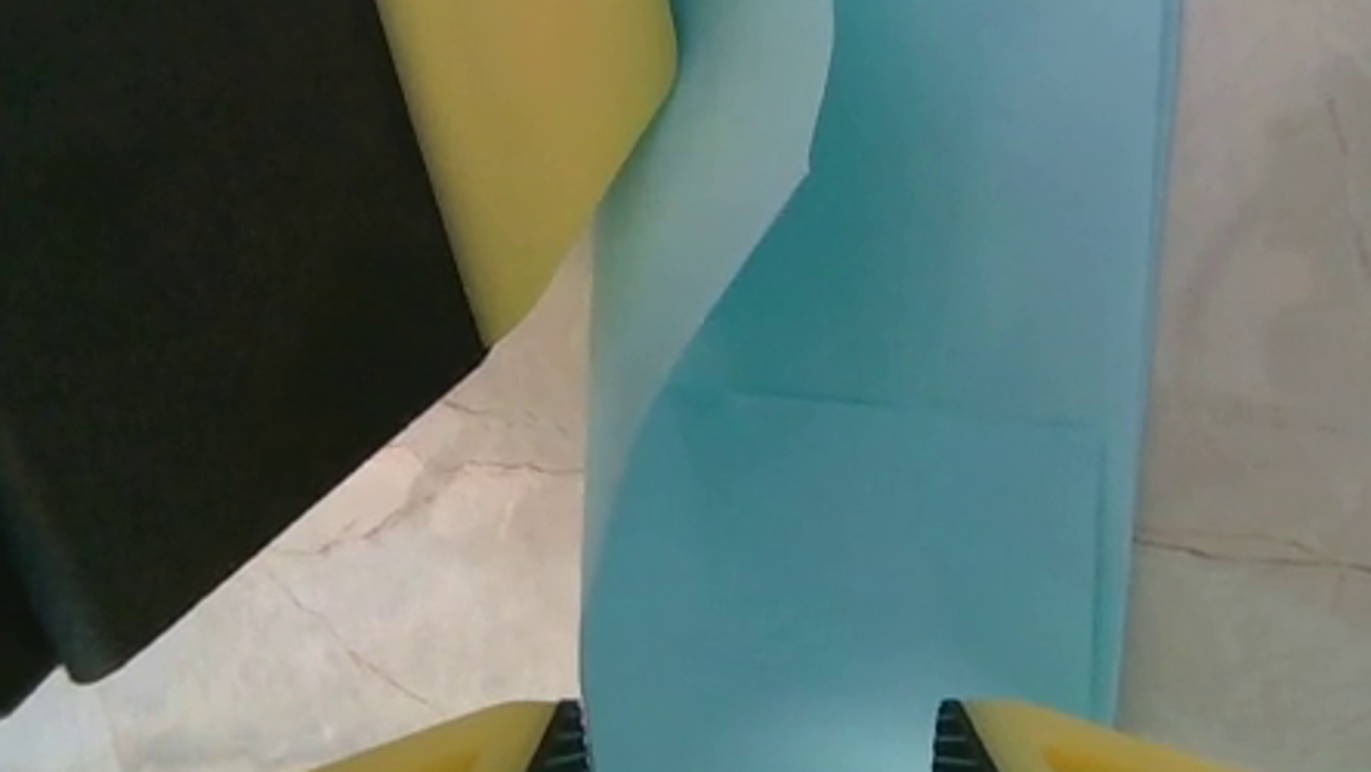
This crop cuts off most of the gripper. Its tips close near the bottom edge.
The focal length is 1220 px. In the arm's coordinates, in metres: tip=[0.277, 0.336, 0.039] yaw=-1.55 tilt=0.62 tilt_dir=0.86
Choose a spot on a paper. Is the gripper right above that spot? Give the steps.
Paper: pixel (866, 492)
Going straight down, the gripper lands at: (898, 643)
Gap right in the image ≈ -0.003 m
Gap up in the image ≈ 0.015 m
Image right, in the arm's axes = (cos(yaw), sin(yaw)) = (cos(-1.55), sin(-1.55)) = (0.021, -1.000)
Image up, in the arm's axes = (-sin(yaw), cos(yaw)) = (1.000, 0.021)
Move = gap right × image right + gap up × image up = -0.003 × (0.021, -1.000) + 0.015 × (1.000, 0.021) = (0.015, 0.003) m
New position = tip + move = (0.277, 0.336) + (0.015, 0.003) = (0.292, 0.339) m
Length of the move = √(0.015² + 0.003²) = 0.015 m
Lined up (within 0.02 m)? 0.015 < 0.02, so yes
